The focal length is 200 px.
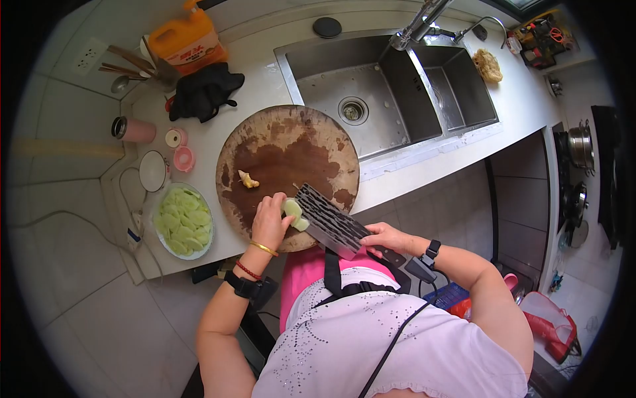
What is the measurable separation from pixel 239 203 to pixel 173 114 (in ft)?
1.095

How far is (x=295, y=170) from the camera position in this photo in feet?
1.488

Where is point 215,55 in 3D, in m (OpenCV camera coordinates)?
(-0.260, -0.358, 0.381)

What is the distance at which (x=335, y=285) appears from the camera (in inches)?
12.99

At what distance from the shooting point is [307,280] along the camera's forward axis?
16.93 inches

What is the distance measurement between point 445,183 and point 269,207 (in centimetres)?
139.3

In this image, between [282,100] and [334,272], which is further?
[282,100]

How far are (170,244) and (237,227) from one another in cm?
22.0

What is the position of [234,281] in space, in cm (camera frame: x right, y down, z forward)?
(-14.6, 15.2, 31.8)

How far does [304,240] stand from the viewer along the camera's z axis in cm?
46.6

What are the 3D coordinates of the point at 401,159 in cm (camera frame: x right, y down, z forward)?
(22.4, -9.4, 50.3)

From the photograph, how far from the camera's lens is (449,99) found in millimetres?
687

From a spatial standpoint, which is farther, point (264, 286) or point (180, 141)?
point (180, 141)

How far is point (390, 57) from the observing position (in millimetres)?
576

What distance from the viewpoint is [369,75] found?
2.167 feet

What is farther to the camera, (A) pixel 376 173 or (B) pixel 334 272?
(A) pixel 376 173

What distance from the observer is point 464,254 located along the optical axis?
32.1 cm

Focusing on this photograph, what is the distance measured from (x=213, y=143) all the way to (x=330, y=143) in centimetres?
30.0

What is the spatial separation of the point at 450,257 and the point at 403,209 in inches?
40.77

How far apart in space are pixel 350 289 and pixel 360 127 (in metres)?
0.558

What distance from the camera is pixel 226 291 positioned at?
1.009 feet
